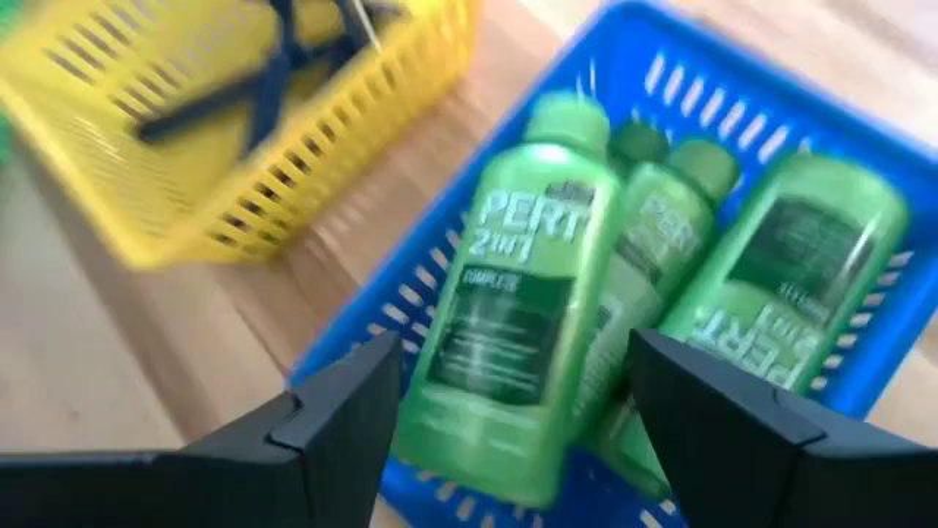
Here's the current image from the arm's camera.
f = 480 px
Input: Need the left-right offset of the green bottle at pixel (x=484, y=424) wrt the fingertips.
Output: Left 0.009 metres
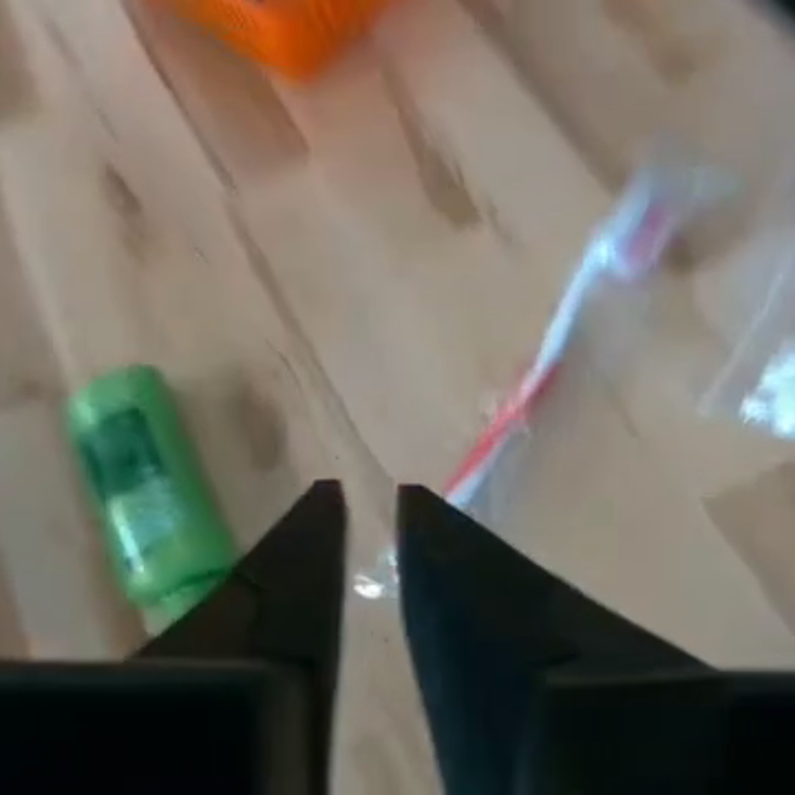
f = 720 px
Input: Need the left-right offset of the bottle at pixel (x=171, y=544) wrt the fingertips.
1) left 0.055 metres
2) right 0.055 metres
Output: 1
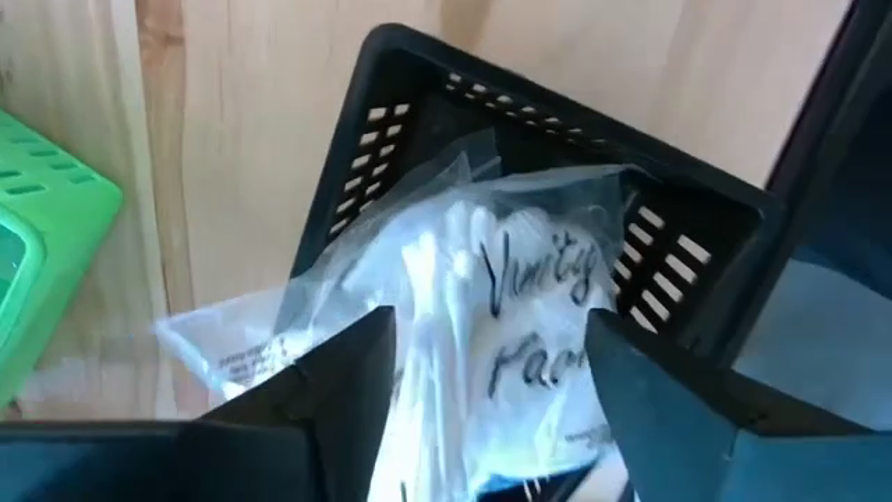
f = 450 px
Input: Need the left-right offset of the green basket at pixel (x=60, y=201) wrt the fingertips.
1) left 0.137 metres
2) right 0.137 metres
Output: 1
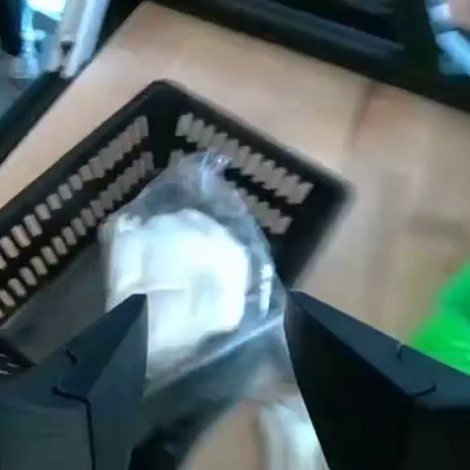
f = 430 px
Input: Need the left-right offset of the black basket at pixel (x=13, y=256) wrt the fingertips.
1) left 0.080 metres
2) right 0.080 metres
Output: 1
